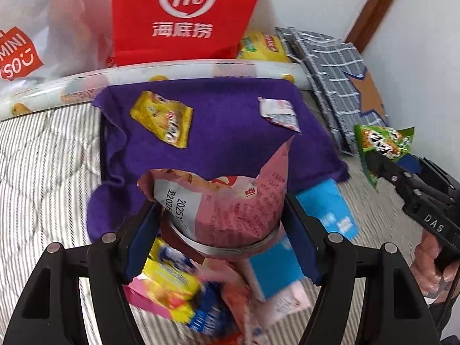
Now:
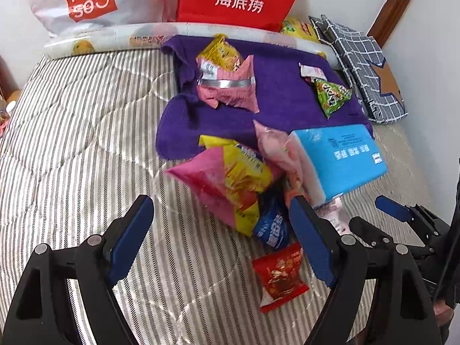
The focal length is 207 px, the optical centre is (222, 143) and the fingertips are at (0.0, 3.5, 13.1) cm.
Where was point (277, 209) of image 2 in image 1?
[212, 303]
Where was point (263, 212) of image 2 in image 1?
[198, 306]
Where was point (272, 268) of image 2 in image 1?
out of view
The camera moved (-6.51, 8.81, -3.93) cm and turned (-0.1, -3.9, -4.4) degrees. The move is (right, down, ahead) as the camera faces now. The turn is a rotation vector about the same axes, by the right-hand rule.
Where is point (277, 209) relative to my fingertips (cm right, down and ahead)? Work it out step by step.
In image 1: (212, 303)
Lens distortion: too large to triangulate
Depth by eye ≈ 19.9 cm
Right of the camera ≈ 5.6 cm
Down from the camera ≈ 6.8 cm
From the fingertips = (right, down, depth) - fingertips = (5.6, 6.8, 19.9) - (0.0, 3.5, 13.1) = (5.6, 3.3, 6.8) cm
Between the fingers? no
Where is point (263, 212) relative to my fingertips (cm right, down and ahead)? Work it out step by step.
In image 1: (198, 306)
Lens distortion: too large to triangulate
Depth by eye ≈ 19.7 cm
Right of the camera ≈ 4.2 cm
Down from the camera ≈ 6.9 cm
From the fingertips = (right, down, depth) - fingertips = (4.2, 6.9, 19.7) - (0.0, 3.5, 13.1) = (4.2, 3.4, 6.6) cm
Between the fingers? no
